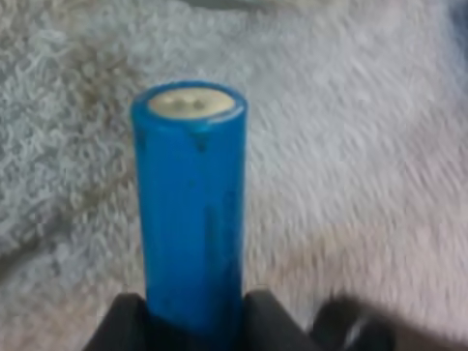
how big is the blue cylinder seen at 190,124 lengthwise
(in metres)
0.035

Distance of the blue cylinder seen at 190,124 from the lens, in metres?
0.071

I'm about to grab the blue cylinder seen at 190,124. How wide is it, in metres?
0.014

